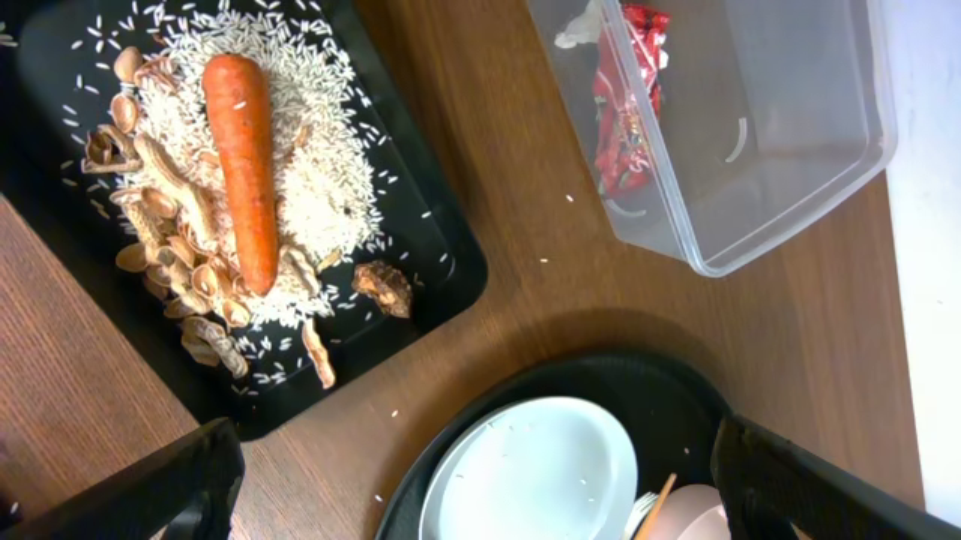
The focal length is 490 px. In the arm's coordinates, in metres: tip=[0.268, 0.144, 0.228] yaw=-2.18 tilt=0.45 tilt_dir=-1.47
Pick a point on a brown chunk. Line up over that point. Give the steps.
Brown chunk: at (382, 284)
Going straight down, the gripper lands at: (354, 265)
Error right in the picture ≈ 0.015 m
Error up in the picture ≈ -0.011 m
Picture right, in the arm's axes = (cos(yaw), sin(yaw)) = (cos(-2.18), sin(-2.18)) = (-0.572, -0.820)
Picture up, in the arm's axes = (-sin(yaw), cos(yaw)) = (0.820, -0.572)
Move = error right × picture right + error up × picture up = 0.015 × (-0.572, -0.820) + (-0.011) × (0.820, -0.572) = (-0.018, -0.006) m
New position = tip + move = (0.268, 0.144) + (-0.018, -0.006) = (0.250, 0.138) m
Length of the move = √((-0.018)² + (-0.006)²) = 0.019 m
Already lined up (within 0.02 m)? 0.019 < 0.02, so yes
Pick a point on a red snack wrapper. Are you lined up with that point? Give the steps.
Red snack wrapper: at (622, 162)
Going straight down, the gripper lands at: (354, 265)
Error right in the picture ≈ 0.162 m
Error up in the picture ≈ 0.065 m
Picture right, in the arm's axes = (cos(yaw), sin(yaw)) = (cos(-2.18), sin(-2.18)) = (-0.572, -0.820)
Picture up, in the arm's axes = (-sin(yaw), cos(yaw)) = (0.820, -0.572)
Move = error right × picture right + error up × picture up = 0.162 × (-0.572, -0.820) + 0.065 × (0.820, -0.572) = (-0.039, -0.170) m
New position = tip + move = (0.268, 0.144) + (-0.039, -0.170) = (0.229, -0.026) m
Length of the move = √((-0.039)² + (-0.170)²) = 0.174 m
Lined up (within 0.02 m)? 0.174 ≥ 0.02, so no
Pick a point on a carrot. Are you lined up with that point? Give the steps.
Carrot: at (234, 81)
Going straight down, the gripper lands at: (354, 265)
Error right in the picture ≈ -0.060 m
Error up in the picture ≈ 0.103 m
Picture right, in the arm's axes = (cos(yaw), sin(yaw)) = (cos(-2.18), sin(-2.18)) = (-0.572, -0.820)
Picture up, in the arm's axes = (-sin(yaw), cos(yaw)) = (0.820, -0.572)
Move = error right × picture right + error up × picture up = -0.060 × (-0.572, -0.820) + 0.103 × (0.820, -0.572) = (0.119, -0.010) m
New position = tip + move = (0.268, 0.144) + (0.119, -0.010) = (0.387, 0.134) m
Length of the move = √(0.119² + (-0.010)²) = 0.119 m
Lined up (within 0.02 m)? 0.119 ≥ 0.02, so no
